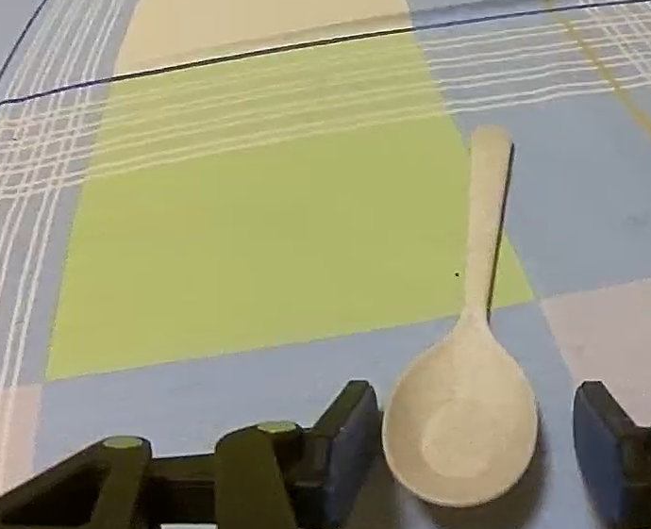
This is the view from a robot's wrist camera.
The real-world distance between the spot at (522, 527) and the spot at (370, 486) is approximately 3.6 cm.
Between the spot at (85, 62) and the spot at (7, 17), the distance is 11.3 cm.
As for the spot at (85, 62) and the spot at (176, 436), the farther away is the spot at (85, 62).
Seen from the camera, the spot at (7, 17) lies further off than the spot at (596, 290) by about 20.1 cm.
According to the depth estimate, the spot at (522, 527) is 14.7 cm from the camera.
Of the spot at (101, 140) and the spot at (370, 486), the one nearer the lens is the spot at (370, 486).
